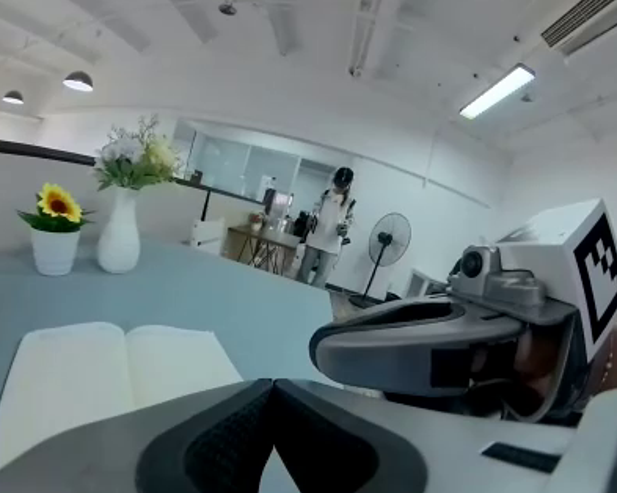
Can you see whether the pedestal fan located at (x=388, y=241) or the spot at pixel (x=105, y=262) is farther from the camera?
I'd go with the pedestal fan located at (x=388, y=241).

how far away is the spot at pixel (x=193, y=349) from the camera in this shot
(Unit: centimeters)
The depth is 29.9cm.

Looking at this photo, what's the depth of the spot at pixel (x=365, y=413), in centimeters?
The camera is 7.1cm from the spot at pixel (x=365, y=413).

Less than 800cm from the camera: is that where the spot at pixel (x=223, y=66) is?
yes

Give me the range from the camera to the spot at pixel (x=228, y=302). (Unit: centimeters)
That's 51.9cm.

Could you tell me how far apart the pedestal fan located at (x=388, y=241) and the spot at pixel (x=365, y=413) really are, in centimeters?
Roughly 359.8cm.

